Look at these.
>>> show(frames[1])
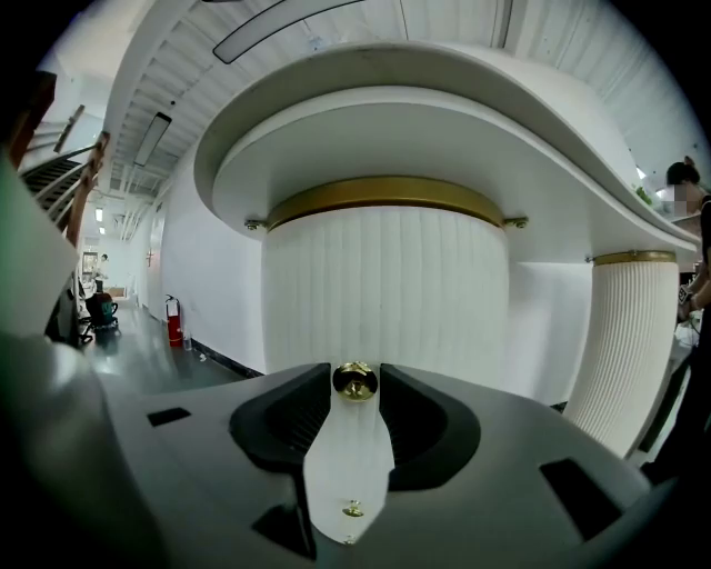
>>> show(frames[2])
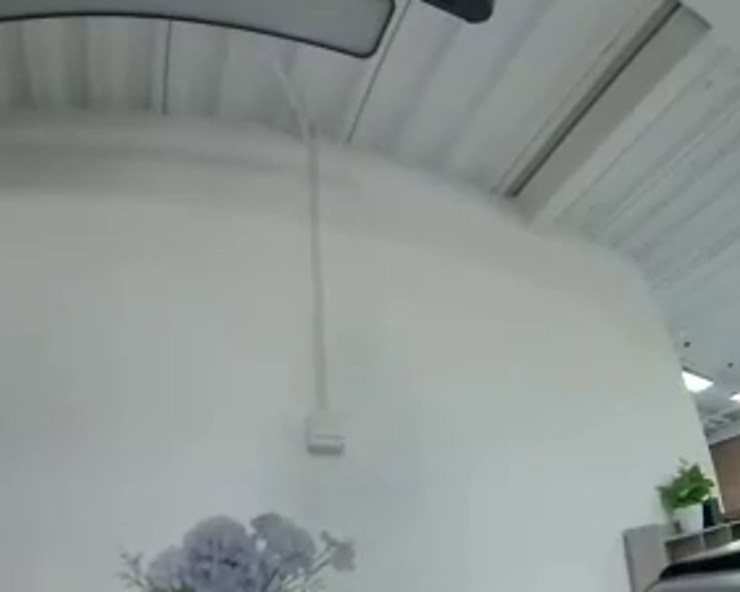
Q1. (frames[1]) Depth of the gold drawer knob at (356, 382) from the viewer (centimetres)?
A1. About 10.3 cm.

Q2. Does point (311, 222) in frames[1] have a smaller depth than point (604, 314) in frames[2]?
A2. Yes.

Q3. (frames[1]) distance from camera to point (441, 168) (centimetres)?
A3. About 9.3 cm.

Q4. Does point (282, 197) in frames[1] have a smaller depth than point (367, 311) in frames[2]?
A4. Yes.

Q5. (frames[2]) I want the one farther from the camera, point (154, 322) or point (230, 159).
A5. Point (230, 159).

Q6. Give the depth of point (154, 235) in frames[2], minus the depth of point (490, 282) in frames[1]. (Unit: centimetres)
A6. 97.6 cm.

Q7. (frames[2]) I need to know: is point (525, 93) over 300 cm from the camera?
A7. No.

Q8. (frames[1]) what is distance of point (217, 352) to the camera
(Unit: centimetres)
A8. About 98.0 cm.

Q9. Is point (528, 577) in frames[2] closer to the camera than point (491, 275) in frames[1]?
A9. No.

